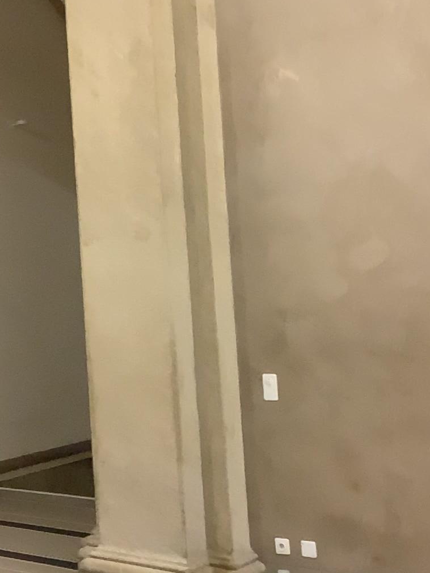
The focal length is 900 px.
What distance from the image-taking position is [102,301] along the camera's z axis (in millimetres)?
4889

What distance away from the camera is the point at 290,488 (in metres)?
4.97

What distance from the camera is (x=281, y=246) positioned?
4.94 m

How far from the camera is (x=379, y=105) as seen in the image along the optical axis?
4.60 meters

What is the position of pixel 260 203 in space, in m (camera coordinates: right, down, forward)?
(0.25, -0.46, 5.00)

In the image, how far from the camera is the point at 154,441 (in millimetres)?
4992

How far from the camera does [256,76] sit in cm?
499

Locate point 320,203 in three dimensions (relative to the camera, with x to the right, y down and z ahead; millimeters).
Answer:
(549, -438, 4807)

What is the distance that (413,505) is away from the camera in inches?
180

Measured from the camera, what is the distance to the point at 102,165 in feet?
16.1

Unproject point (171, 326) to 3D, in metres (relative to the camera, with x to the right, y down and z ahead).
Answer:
(-0.24, 0.22, 4.98)

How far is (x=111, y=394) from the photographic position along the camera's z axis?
4.96m
